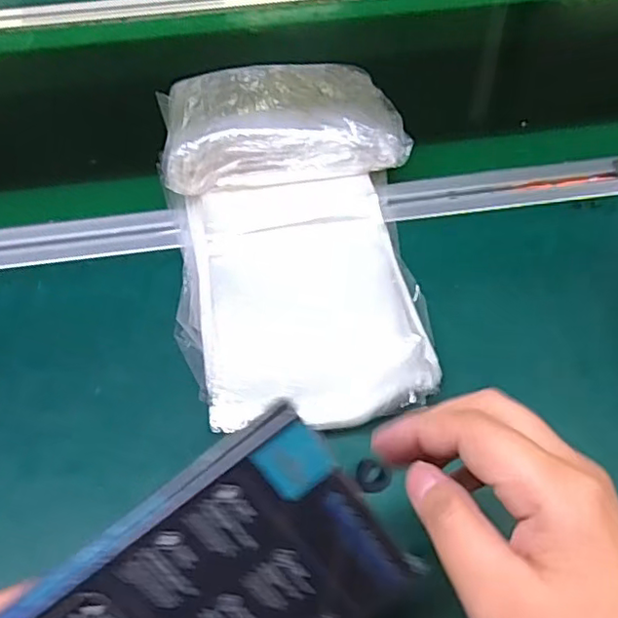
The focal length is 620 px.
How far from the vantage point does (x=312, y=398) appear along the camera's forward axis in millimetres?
341

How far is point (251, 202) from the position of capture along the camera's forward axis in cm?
44.3

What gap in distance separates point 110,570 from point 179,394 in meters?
0.17

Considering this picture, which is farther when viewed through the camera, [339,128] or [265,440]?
[339,128]

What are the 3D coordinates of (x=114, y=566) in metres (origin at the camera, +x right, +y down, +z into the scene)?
(-0.064, 0.085, 0.205)

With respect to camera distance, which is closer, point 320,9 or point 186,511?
point 186,511

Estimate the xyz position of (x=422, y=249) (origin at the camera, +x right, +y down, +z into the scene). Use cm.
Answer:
(7.9, -4.2, 43.1)

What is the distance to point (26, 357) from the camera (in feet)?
1.28

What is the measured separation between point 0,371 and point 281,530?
245 mm

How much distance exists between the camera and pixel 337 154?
1.443ft

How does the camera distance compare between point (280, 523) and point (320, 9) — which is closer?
point (280, 523)

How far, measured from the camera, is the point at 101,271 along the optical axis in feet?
1.40

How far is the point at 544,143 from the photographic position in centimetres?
54.8

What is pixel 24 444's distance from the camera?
0.35 meters

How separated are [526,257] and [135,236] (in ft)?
0.92

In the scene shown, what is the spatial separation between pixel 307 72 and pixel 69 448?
1.122 feet

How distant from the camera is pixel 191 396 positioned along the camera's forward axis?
14.46 inches

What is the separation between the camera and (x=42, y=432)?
35.9 cm

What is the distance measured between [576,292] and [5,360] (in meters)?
0.37

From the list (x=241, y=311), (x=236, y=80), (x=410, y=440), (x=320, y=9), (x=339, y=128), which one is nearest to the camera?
(x=410, y=440)

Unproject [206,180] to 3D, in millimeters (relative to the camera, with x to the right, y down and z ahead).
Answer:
(-74, -92, 442)

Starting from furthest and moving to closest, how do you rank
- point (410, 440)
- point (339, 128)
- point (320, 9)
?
point (320, 9) → point (339, 128) → point (410, 440)

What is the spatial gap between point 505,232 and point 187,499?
32.3 centimetres
